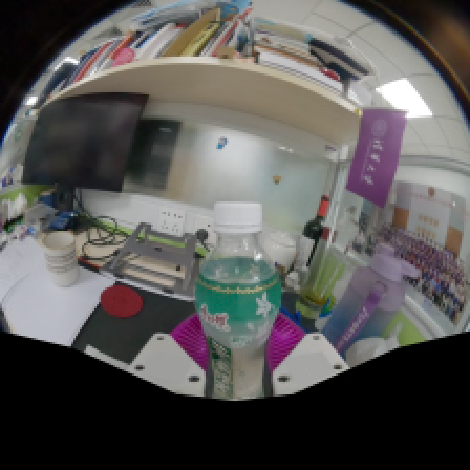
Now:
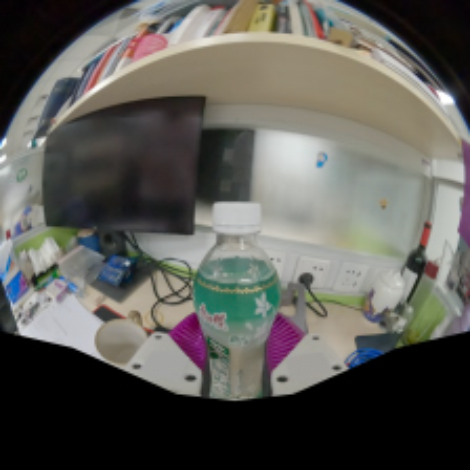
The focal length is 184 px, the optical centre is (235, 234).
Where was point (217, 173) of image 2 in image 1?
[145, 150]
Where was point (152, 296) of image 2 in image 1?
[84, 239]
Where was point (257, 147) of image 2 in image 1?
[175, 133]
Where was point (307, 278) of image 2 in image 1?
[201, 232]
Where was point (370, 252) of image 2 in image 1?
[263, 220]
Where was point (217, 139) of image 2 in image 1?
[150, 126]
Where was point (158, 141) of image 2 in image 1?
[111, 123]
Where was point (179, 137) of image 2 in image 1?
[124, 121]
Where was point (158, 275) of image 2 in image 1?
[92, 229]
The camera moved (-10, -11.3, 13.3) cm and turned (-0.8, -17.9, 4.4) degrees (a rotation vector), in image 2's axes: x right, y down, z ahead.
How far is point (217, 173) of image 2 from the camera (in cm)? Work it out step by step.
Match in image 1: (145, 150)
Lens distortion: too large to triangulate
Depth ≈ 42.5 cm
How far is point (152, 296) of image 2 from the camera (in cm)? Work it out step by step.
Match in image 1: (84, 239)
Lens distortion: too large to triangulate
Depth ≈ 40.7 cm
